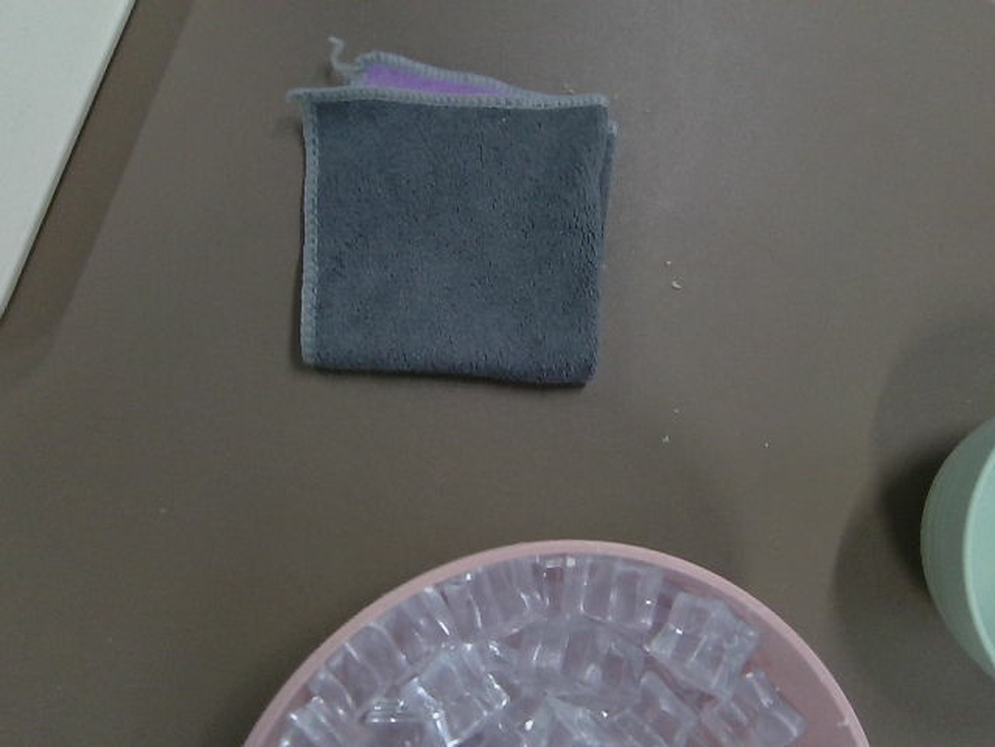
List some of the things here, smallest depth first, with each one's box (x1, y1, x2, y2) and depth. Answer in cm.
pink bowl: [244, 540, 869, 747]; 21.6 cm
clear plastic cube: [533, 554, 578, 616]; 22.3 cm
clear plastic cube: [375, 588, 452, 668]; 22.4 cm
clear plastic cube: [563, 557, 673, 638]; 22.5 cm
clear plastic cube: [308, 666, 356, 722]; 22.6 cm
clear plastic cube: [648, 593, 759, 697]; 22.9 cm
clear plastic cube: [438, 560, 544, 641]; 22.9 cm
clear plastic cube: [701, 671, 805, 747]; 23.1 cm
clear plastic cube: [401, 646, 508, 747]; 24.1 cm
clear plastic cube: [516, 619, 645, 713]; 24.4 cm
light green bowl: [922, 420, 995, 677]; 27.3 cm
white board: [0, 0, 134, 314]; 28.7 cm
gray folded cloth: [291, 53, 614, 384]; 29.8 cm

